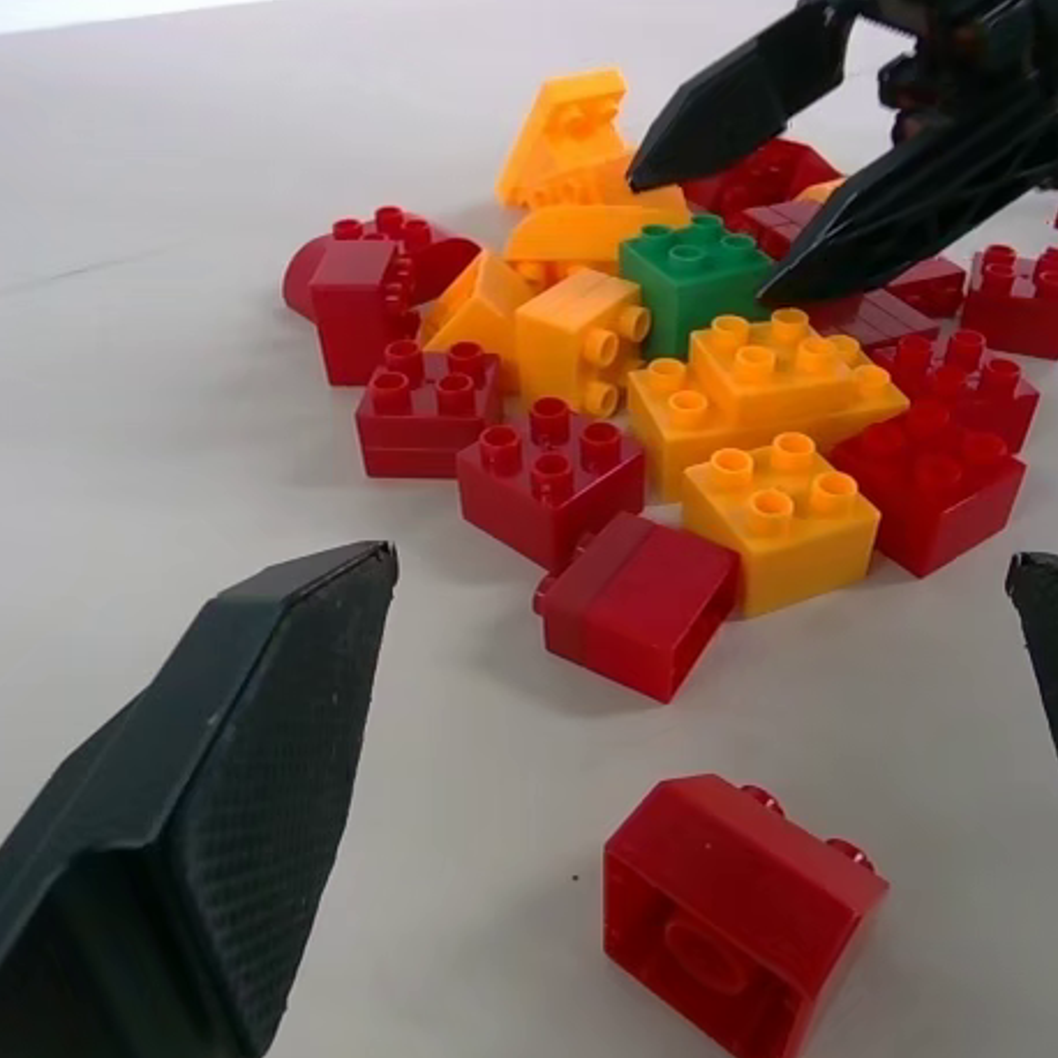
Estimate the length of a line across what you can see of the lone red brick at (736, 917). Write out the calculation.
True size ≈ 3.2 cm
Edges: (609, 839), (831, 975)
Size in the image = sqrt((831 - 609)^2 + (975 - 839)^2) = 260 px
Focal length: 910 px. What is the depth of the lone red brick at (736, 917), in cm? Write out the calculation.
Distance = focal length * true size / size in the image = 910 * 3.2 / 260 = 11.2 cm
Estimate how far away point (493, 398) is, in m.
0.226
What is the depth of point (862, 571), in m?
0.197
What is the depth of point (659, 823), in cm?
12.3
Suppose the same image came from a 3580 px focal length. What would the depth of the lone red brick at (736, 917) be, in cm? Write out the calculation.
Distance = focal length * true size / size in the image = 3580 * 3.2 / 260 = 44.1 cm
